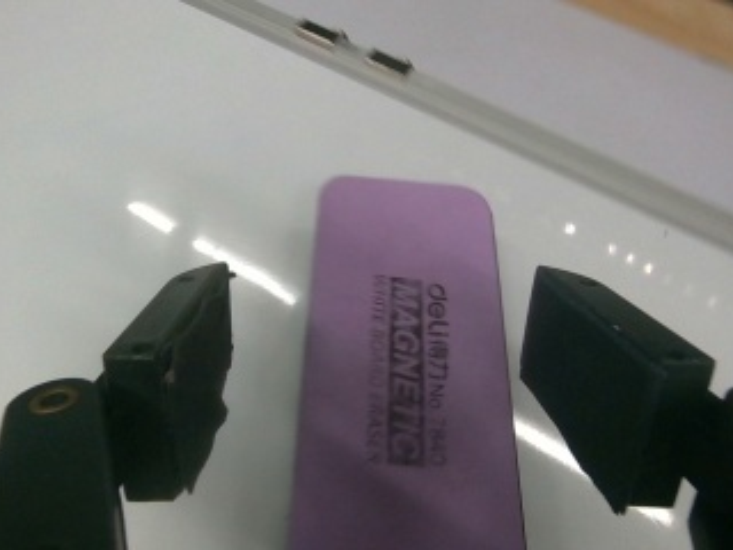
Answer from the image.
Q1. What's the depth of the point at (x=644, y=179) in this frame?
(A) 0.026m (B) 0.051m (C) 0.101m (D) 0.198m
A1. D

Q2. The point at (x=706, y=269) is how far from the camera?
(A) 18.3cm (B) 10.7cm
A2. A

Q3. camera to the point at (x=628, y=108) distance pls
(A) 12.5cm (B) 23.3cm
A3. B

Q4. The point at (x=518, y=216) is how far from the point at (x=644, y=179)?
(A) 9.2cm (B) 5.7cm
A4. B

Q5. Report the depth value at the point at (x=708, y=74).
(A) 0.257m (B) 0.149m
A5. A

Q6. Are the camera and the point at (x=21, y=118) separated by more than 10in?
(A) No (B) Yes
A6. A

